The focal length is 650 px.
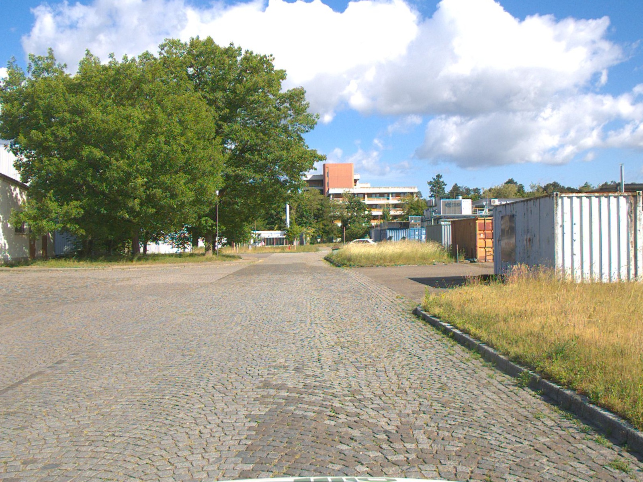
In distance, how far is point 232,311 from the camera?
14.4 m

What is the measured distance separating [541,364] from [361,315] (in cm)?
667

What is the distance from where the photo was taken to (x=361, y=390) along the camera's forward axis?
674 cm

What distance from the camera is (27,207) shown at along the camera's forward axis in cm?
4377

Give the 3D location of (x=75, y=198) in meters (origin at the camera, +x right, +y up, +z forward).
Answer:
(-15.21, 2.49, 39.82)

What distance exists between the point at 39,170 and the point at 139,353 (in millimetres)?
32203

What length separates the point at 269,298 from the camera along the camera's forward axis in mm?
17483

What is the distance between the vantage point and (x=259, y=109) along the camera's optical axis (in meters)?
59.2

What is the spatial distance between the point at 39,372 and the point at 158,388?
7.17 ft

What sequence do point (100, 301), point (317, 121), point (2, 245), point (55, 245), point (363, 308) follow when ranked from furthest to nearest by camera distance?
point (317, 121)
point (55, 245)
point (2, 245)
point (100, 301)
point (363, 308)

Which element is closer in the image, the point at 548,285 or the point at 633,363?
the point at 633,363

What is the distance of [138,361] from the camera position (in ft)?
28.3

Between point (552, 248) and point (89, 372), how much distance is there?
1405 centimetres

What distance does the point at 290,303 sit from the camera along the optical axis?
1624 centimetres

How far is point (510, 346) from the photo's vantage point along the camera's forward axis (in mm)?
8608

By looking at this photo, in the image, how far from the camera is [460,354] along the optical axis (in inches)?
359

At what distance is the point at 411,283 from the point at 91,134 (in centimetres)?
2349

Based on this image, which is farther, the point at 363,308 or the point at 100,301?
the point at 100,301

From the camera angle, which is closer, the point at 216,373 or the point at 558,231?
the point at 216,373

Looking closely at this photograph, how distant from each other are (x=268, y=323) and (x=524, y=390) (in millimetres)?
5990

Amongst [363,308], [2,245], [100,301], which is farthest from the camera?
[2,245]

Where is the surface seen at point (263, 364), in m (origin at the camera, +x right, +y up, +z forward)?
(-0.72, -1.47, 8.12)

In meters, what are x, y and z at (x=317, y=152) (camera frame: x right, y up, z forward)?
(-0.37, 7.40, 56.51)
